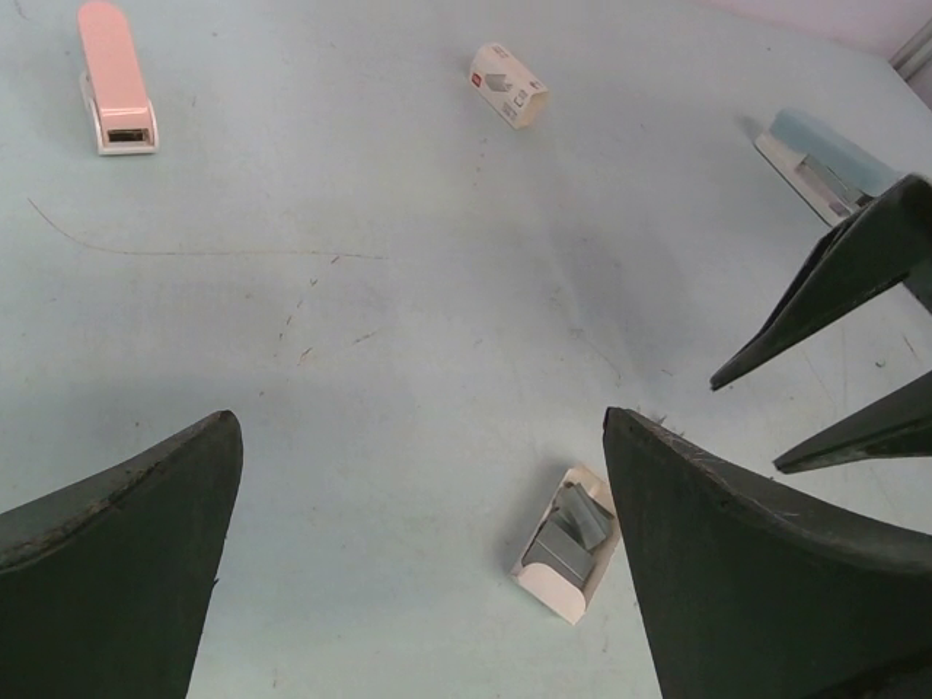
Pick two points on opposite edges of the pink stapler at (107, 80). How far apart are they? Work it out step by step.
Actual span ≈ 2.7 cm
Endpoints: (82, 87), (140, 72)
Span in the image = √((140 − 82)² + (87 − 72)²) = 60 px
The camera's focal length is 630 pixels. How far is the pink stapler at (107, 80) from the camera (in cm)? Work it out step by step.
Depth = focal length × actual span ÷ span in the image = 630 × 2.7 ÷ 60 = 28.4 cm
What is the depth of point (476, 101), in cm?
43.2
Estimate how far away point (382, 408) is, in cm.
28.1
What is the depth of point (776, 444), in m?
0.349
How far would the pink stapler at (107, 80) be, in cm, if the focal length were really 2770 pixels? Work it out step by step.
Depth = focal length × actual span ÷ span in the image = 2770 × 2.7 ÷ 60 = 124.7 cm
